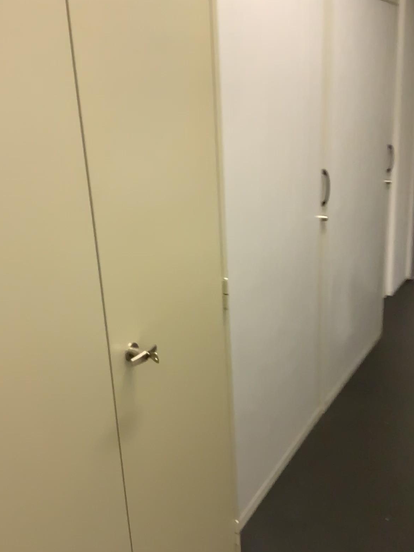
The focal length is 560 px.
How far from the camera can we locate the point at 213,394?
1555 mm

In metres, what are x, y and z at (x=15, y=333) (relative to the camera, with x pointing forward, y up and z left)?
(0.93, -0.10, 0.32)

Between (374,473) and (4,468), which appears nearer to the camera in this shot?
(4,468)

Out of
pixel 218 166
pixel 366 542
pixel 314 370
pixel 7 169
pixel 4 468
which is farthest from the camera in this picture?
pixel 314 370

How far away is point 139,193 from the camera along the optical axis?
1176 mm

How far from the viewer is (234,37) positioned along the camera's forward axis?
156 cm

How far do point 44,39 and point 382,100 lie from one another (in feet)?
8.25

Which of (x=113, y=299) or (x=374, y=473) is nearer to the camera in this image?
(x=113, y=299)

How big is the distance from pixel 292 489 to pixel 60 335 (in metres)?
1.48

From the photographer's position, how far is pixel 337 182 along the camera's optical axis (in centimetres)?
250

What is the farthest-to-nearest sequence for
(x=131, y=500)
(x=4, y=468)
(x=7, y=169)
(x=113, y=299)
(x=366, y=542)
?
(x=366, y=542), (x=131, y=500), (x=113, y=299), (x=4, y=468), (x=7, y=169)

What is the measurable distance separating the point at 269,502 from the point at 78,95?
169cm

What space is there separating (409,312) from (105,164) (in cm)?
325

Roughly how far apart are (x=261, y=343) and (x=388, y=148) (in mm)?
2255

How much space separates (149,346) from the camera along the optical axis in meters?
1.24

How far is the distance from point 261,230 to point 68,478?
105 cm

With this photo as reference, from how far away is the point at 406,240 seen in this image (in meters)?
4.39

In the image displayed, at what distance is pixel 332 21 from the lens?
86.4 inches

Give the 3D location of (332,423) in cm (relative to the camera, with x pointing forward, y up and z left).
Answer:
(259, -67, -57)

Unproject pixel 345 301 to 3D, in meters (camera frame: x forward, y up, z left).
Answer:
(2.83, -0.13, -0.69)

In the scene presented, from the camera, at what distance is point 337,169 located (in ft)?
8.14

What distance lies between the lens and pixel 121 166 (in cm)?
112
